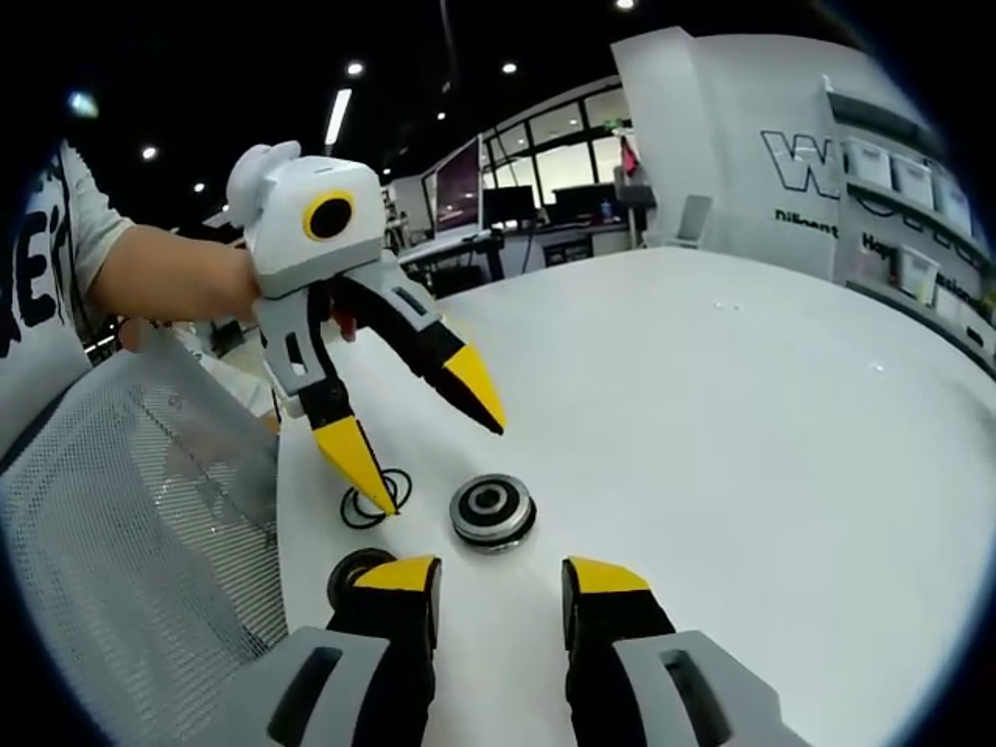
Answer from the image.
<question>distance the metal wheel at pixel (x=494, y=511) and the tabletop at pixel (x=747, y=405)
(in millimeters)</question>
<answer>A string stretched from the metal wheel at pixel (x=494, y=511) to the tabletop at pixel (x=747, y=405) would measure 216 mm.</answer>
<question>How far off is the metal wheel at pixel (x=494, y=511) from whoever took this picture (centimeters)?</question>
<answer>Seen from the camera, the metal wheel at pixel (x=494, y=511) lies at a depth of 15.3 cm.</answer>
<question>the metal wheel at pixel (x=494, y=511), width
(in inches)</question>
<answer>The estimated width of the metal wheel at pixel (x=494, y=511) is 1.7 in.</answer>
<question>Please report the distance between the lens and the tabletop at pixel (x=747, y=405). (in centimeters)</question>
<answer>The distance between the lens and the tabletop at pixel (x=747, y=405) is 21.2 cm.</answer>
